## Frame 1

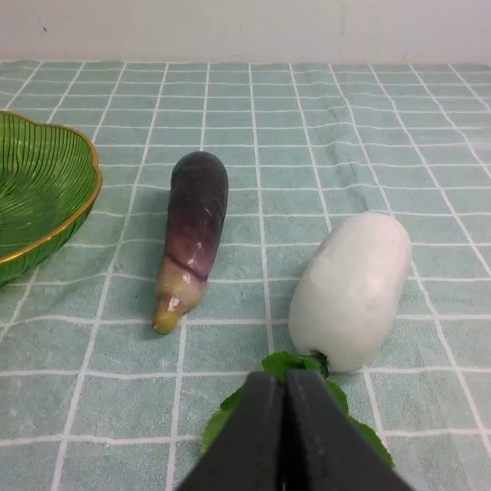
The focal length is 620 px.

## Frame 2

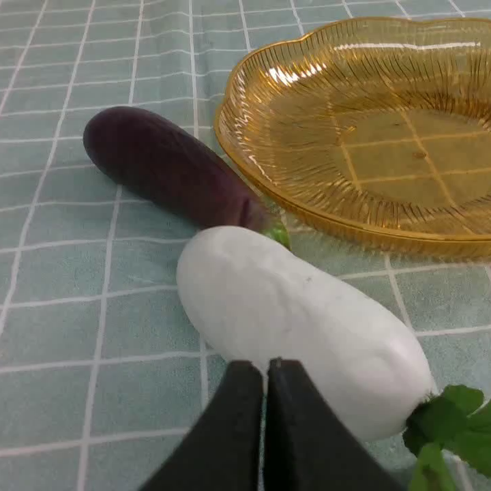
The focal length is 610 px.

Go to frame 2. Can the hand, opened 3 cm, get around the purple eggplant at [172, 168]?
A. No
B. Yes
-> A. No
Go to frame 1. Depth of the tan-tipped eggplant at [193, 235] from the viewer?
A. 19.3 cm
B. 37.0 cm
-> B. 37.0 cm
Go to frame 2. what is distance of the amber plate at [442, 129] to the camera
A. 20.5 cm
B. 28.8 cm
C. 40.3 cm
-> C. 40.3 cm
